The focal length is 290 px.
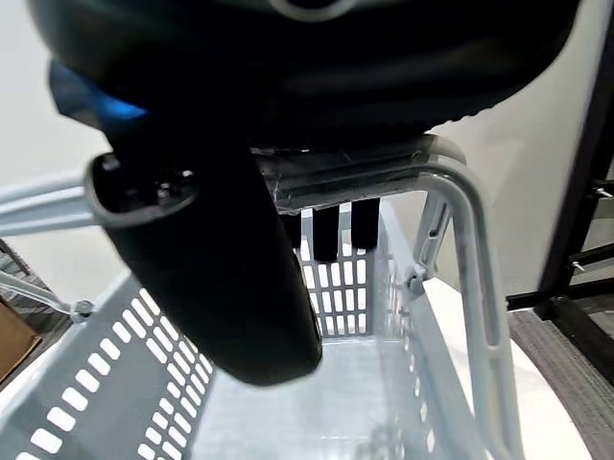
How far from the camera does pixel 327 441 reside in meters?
0.31

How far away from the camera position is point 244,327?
0.220 ft

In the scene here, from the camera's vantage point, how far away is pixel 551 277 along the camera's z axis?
2.441 ft

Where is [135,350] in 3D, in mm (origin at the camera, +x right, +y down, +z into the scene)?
(-149, 98, 253)

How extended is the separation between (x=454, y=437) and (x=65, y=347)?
0.24 m

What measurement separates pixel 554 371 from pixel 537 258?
274mm

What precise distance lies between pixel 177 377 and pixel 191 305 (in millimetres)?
308

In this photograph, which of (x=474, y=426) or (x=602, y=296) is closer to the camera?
(x=474, y=426)

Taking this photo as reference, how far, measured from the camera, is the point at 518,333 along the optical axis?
79.0 cm

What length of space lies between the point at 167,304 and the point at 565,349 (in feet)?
3.26

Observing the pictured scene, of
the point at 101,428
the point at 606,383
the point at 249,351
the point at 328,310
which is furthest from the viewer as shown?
the point at 606,383

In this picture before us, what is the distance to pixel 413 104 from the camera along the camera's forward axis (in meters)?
0.06

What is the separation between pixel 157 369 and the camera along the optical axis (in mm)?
272

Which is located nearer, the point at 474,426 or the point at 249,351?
the point at 249,351

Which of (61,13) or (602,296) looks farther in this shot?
(602,296)

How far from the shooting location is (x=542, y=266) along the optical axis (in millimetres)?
746

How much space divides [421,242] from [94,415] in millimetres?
256

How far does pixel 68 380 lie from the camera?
0.639 feet

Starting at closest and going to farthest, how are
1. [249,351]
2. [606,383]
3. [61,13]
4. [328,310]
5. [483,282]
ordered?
[61,13]
[249,351]
[483,282]
[328,310]
[606,383]

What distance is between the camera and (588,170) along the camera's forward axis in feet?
1.93

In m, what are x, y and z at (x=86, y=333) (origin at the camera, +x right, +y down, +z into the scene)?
(-0.163, 0.070, 0.215)

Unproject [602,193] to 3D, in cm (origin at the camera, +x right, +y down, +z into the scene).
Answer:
(61.3, -9.4, 59.4)

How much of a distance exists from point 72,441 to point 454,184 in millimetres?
280
